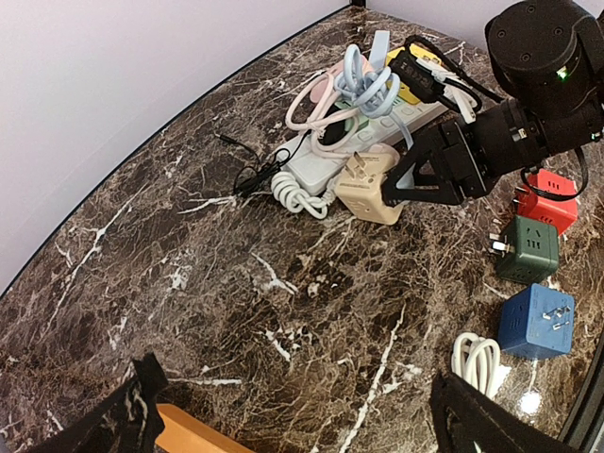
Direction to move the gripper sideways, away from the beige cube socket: left.
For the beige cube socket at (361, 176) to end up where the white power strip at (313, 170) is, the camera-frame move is 2 inches to the left, 1 inch up and 2 inches forward.
